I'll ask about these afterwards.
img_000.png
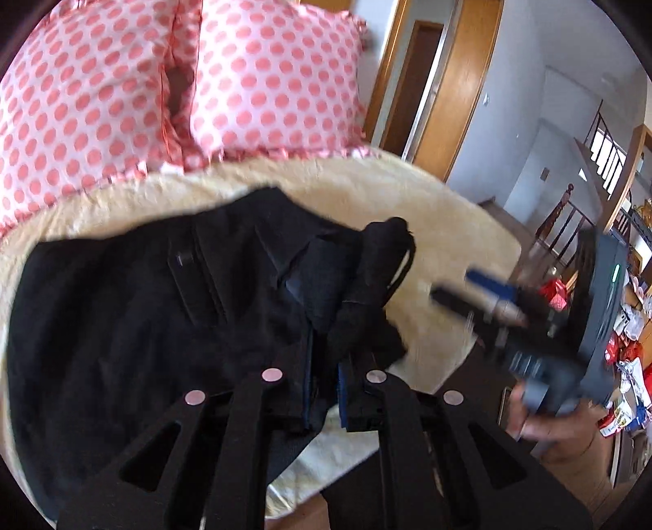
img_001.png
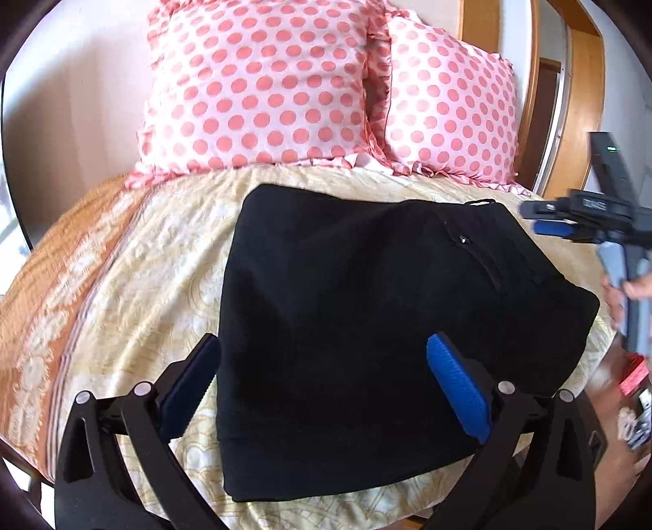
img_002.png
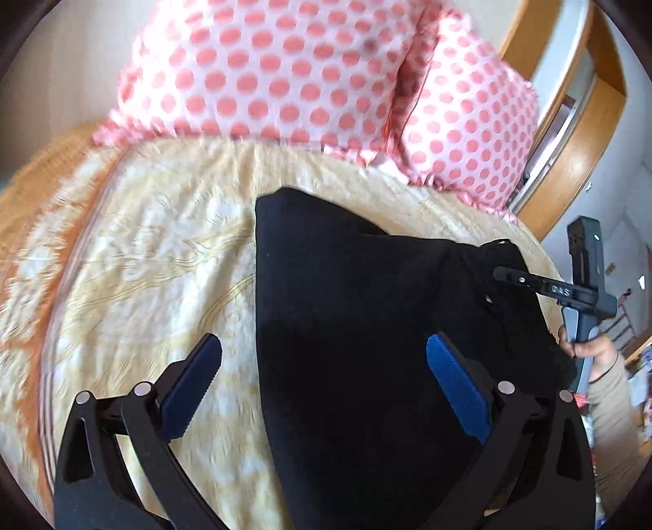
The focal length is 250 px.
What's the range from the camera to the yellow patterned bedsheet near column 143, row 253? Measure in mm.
Approximately 152 mm.

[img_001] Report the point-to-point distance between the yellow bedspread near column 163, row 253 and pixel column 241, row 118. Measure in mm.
Approximately 280 mm.

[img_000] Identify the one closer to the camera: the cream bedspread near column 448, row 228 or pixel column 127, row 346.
Pixel column 127, row 346.

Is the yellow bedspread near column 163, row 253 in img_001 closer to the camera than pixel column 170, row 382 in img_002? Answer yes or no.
No.

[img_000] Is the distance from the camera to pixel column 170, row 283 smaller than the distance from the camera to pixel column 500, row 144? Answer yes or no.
Yes.

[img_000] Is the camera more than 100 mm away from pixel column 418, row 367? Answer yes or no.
Yes.

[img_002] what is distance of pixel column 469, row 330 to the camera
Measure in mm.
Approximately 173 mm.

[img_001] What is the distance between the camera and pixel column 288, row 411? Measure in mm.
Approximately 111 mm.

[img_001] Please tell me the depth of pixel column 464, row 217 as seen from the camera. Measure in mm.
Approximately 251 mm.

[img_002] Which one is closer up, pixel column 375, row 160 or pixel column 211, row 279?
Pixel column 211, row 279.

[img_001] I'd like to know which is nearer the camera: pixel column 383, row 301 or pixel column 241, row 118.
Pixel column 383, row 301.

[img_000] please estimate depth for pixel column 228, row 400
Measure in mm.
Approximately 67 mm.

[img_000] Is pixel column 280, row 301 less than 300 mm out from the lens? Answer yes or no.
Yes.

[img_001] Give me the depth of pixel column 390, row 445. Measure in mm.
Approximately 99 mm.

